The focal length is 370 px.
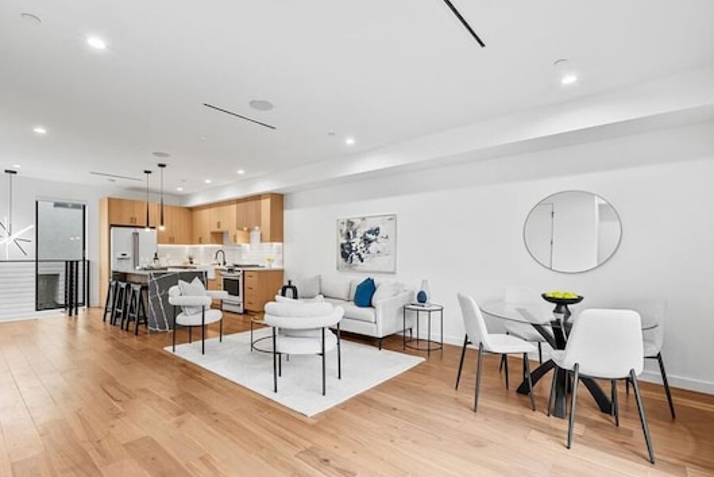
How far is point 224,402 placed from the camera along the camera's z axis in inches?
121

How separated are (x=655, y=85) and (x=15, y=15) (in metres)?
5.03

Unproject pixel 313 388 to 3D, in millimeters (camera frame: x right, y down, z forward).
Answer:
(-411, 1411, 3365)

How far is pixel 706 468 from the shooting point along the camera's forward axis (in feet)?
7.35

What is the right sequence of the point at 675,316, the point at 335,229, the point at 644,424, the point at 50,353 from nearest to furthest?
1. the point at 644,424
2. the point at 675,316
3. the point at 50,353
4. the point at 335,229

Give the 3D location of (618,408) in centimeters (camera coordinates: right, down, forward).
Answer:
(219, 143, 308)

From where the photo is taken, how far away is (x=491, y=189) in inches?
192

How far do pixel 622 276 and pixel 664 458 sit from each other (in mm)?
2077

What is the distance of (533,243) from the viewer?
14.8ft

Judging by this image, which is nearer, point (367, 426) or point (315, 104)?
point (367, 426)

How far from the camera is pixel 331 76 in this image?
10.9 ft

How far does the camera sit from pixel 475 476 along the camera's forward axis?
2123 mm

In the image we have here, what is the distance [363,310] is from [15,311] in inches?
262

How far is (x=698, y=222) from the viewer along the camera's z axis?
11.8 ft

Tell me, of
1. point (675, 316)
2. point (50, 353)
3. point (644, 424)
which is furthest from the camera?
point (50, 353)

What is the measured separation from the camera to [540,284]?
444 centimetres

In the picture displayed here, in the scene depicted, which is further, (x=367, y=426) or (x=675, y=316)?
(x=675, y=316)

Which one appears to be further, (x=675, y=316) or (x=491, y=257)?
(x=491, y=257)

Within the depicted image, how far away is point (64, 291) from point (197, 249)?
10.2 ft

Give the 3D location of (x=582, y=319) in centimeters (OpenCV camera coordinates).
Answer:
(153, 56, 251)

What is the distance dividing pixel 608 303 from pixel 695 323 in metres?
0.70

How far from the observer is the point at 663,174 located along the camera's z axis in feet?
12.4

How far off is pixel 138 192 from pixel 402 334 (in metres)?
7.69
